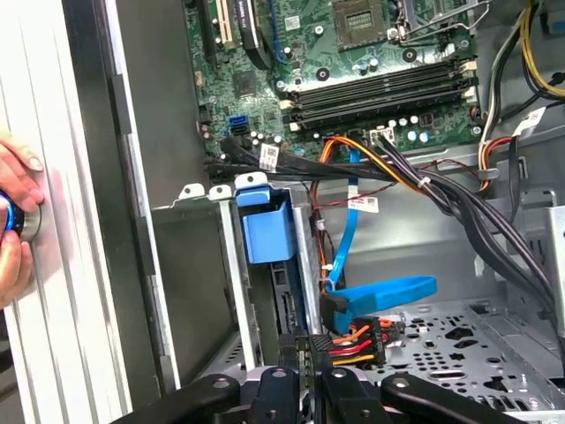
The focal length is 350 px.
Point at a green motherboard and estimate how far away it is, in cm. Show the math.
Location: (334, 68)
Edge pixels: (195, 79), (476, 79)
Size in the image = 476 - 195 = 281 px
True size: about 24.1 cm
Depth = focal length * true size / size in the image = 350 * 24.1 / 281 = 30.0 cm
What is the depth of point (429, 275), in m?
0.32
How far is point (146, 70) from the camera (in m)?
0.23
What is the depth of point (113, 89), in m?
0.18
